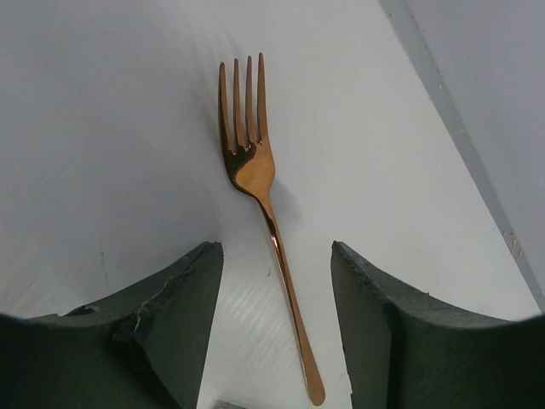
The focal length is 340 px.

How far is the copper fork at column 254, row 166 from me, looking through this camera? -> 15.3cm
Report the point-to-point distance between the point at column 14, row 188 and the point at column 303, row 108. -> 12.1cm
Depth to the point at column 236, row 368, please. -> 17.7cm
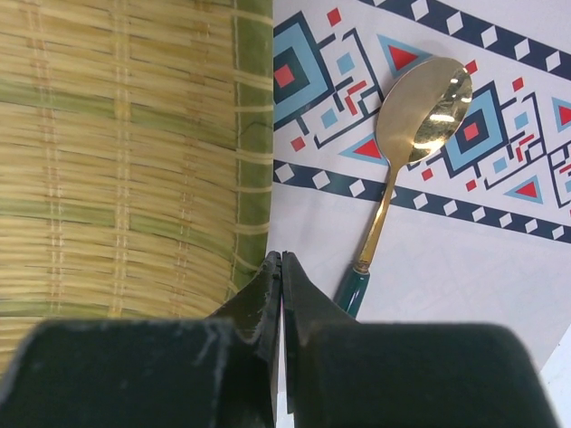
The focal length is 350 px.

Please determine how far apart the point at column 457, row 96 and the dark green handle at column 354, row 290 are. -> 10.3cm
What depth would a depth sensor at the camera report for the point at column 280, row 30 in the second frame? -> 13.6cm
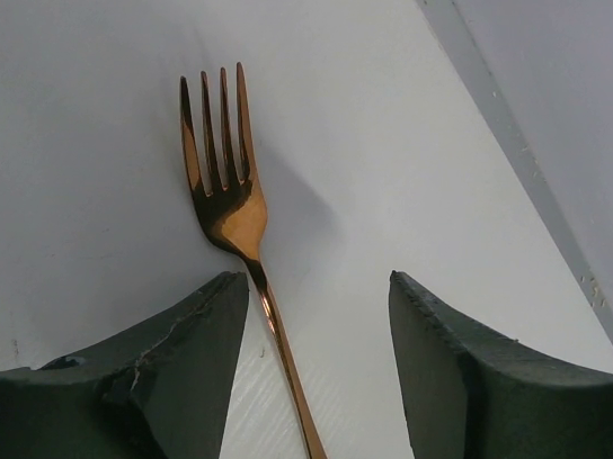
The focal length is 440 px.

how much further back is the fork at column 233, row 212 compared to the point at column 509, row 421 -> 9.1cm
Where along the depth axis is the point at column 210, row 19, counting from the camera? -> 13.0cm
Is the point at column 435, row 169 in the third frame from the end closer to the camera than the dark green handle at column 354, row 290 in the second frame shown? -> nope
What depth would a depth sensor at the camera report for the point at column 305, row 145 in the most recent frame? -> 15.8cm
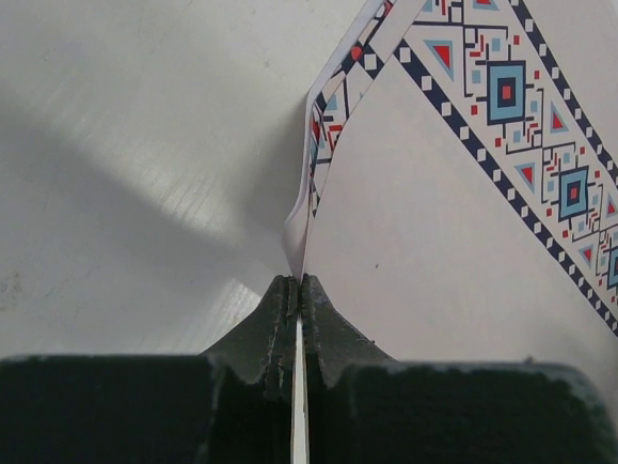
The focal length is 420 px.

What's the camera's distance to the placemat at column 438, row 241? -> 22.2cm
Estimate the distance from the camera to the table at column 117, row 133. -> 14.0cm
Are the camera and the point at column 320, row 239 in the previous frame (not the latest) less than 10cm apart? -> nope
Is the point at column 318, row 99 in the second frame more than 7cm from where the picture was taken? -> yep
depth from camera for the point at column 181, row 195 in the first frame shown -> 14.0cm
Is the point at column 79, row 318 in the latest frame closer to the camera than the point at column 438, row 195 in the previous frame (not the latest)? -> yep
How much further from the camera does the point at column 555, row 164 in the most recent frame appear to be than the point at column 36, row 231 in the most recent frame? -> 13.1cm
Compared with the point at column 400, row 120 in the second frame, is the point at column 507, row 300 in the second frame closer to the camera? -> nope
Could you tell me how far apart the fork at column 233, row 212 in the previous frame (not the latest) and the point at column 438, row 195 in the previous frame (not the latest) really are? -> 10.5cm
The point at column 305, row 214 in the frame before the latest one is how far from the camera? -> 16.5cm
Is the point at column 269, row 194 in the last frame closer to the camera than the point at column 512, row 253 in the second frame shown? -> yep
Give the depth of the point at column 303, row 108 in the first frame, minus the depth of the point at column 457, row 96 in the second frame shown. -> 2.4cm
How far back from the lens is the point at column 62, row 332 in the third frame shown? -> 12.6cm
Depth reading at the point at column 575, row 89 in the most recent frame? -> 26.2cm
